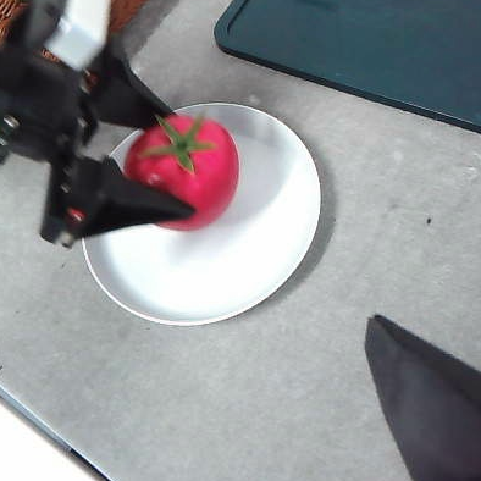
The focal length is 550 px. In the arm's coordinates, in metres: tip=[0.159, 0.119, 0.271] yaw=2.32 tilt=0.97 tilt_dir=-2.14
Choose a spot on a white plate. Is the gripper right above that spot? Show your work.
White plate: pixel (203, 276)
Going straight down, the gripper lands at: (322, 469)
Error right in the picture ≈ -0.067 m
Error up in the picture ≈ 0.126 m
Picture right, in the arm's axes = (cos(yaw), sin(yaw)) = (cos(2.32), sin(2.32)) = (-0.681, 0.732)
Picture up, in the arm's axes = (-sin(yaw), cos(yaw)) = (-0.732, -0.681)
Move = error right * picture right + error up * picture up = -0.067 * (-0.681, 0.732) + 0.126 * (-0.732, -0.681) = (-0.047, -0.135) m
Goal = tip + move = (0.159, 0.119) + (-0.047, -0.135) = (0.112, -0.016) m
Distance to move = sqrt((-0.047)^2 + (-0.135)^2) = 0.143 m
Lined up (within 0.02 m)? 0.143 >= 0.02, so no
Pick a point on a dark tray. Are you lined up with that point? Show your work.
Dark tray: pixel (442, 32)
Going straight down, the gripper lands at: (322, 469)
Error right in the picture ≈ 0.133 m
Error up in the picture ≈ 0.303 m
Picture right, in the arm's axes = (cos(yaw), sin(yaw)) = (cos(2.32), sin(2.32)) = (-0.681, 0.732)
Picture up, in the arm's axes = (-sin(yaw), cos(yaw)) = (-0.732, -0.681)
Move = error right * picture right + error up * picture up = 0.133 * (-0.681, 0.732) + 0.303 * (-0.732, -0.681) = (-0.312, -0.109) m
Goal = tip + move = (0.159, 0.119) + (-0.312, -0.109) = (-0.153, 0.010) m
Distance to move = sqrt((-0.312)^2 + (-0.109)^2) = 0.330 m
Lined up (within 0.02 m)? 0.330 >= 0.02, so no
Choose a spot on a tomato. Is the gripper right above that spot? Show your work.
Tomato: pixel (184, 158)
Going straight down, the gripper lands at: (322, 469)
Error right in the picture ≈ -0.051 m
Error up in the picture ≈ 0.167 m
Picture right, in the arm's axes = (cos(yaw), sin(yaw)) = (cos(2.32), sin(2.32)) = (-0.681, 0.732)
Picture up, in the arm's axes = (-sin(yaw), cos(yaw)) = (-0.732, -0.681)
Move = error right * picture right + error up * picture up = -0.051 * (-0.681, 0.732) + 0.167 * (-0.732, -0.681) = (-0.088, -0.151) m
Goal = tip + move = (0.159, 0.119) + (-0.088, -0.151) = (0.071, -0.032) m
Distance to move = sqrt((-0.088)^2 + (-0.151)^2) = 0.175 m
Lined up (within 0.02 m)? 0.175 >= 0.02, so no
